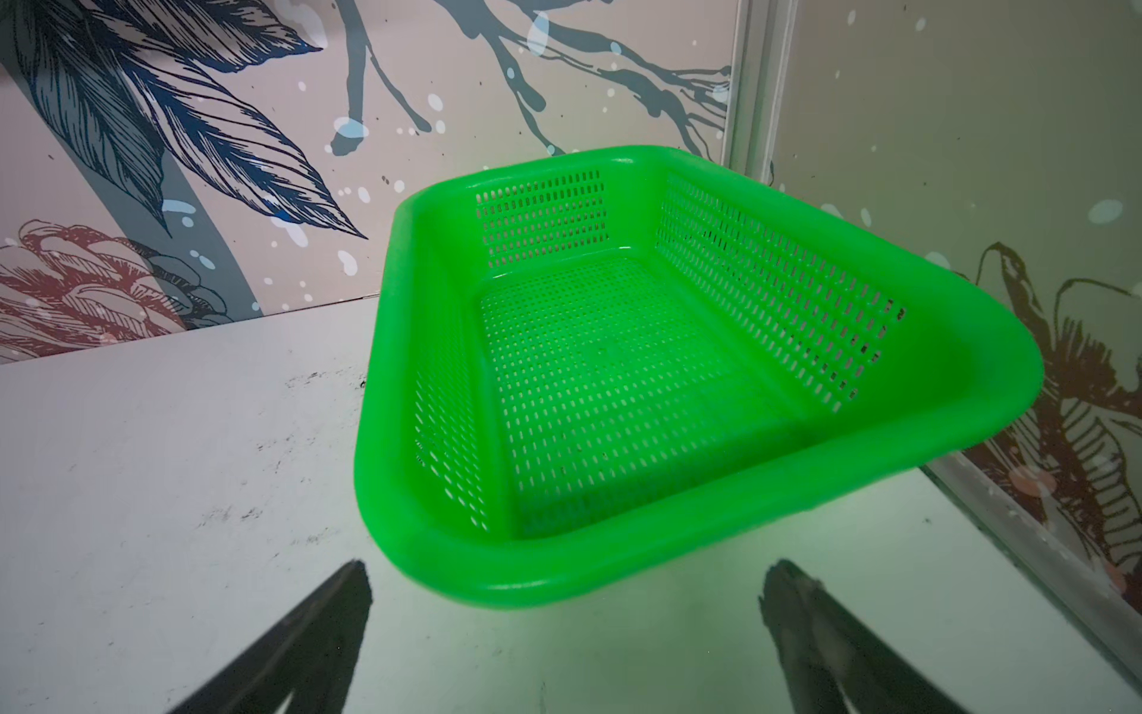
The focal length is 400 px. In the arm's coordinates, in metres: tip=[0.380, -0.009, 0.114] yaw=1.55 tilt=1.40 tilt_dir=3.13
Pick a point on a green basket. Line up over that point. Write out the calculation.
Green basket: pixel (664, 358)
Spot straight below the gripper: below the picture
Gap right in the picture ≈ 0.071 m
Gap up in the picture ≈ 0.196 m
Picture right, in the arm's axes = (cos(yaw), sin(yaw)) = (cos(1.55), sin(1.55)) = (0.021, 1.000)
Picture up, in the arm's axes = (-sin(yaw), cos(yaw)) = (-1.000, 0.021)
Move = gap right · picture right + gap up · picture up = 0.071 · (0.021, 1.000) + 0.196 · (-1.000, 0.021) = (-0.195, 0.075) m
Goal = tip + move = (0.380, -0.009) + (-0.195, 0.075) = (0.185, 0.066) m
Distance to move = √((-0.195)² + 0.075²) = 0.209 m
Lined up already (within 0.02 m)? 0.209 ≥ 0.02, so no
